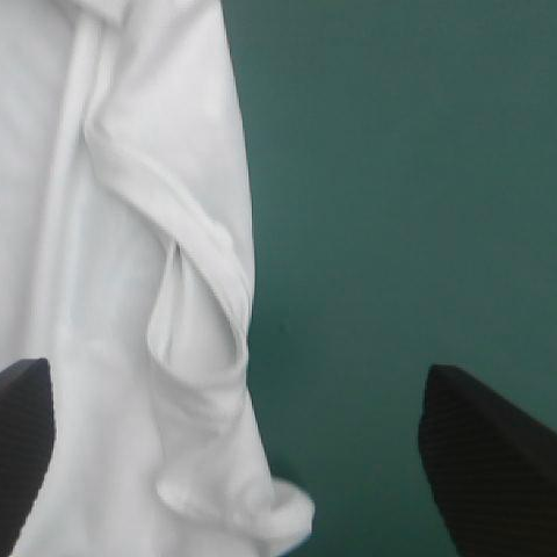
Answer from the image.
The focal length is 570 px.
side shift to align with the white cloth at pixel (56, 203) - left 0.099 m
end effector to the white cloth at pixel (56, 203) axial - 0.202 m
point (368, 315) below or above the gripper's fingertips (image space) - above
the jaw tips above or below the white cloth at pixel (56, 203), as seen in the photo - below
